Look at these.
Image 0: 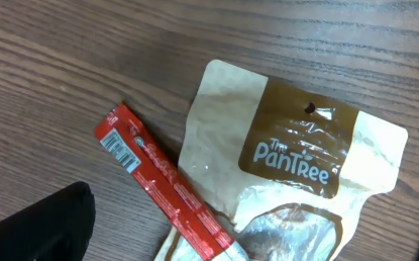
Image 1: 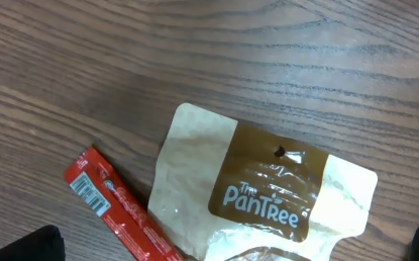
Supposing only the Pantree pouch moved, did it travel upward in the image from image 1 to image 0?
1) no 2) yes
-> 2
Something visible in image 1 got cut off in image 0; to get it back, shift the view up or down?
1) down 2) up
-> 2
